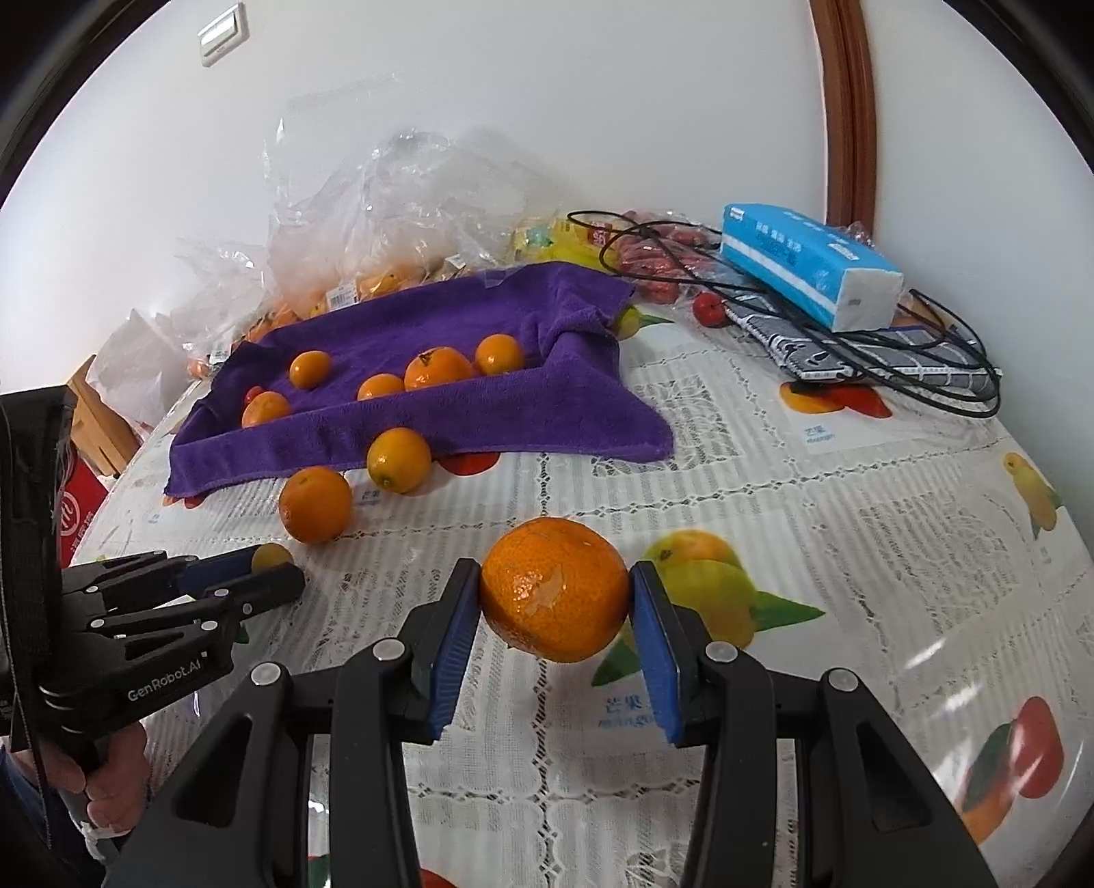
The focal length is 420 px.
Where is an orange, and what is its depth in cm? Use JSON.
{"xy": [552, 587], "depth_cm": 10.1}
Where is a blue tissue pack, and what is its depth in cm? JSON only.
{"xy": [845, 285], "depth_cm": 22.2}
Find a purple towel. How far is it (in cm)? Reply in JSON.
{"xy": [571, 402], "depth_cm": 20.8}
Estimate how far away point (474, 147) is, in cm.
40.4
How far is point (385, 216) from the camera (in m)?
0.354
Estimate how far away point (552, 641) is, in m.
0.099
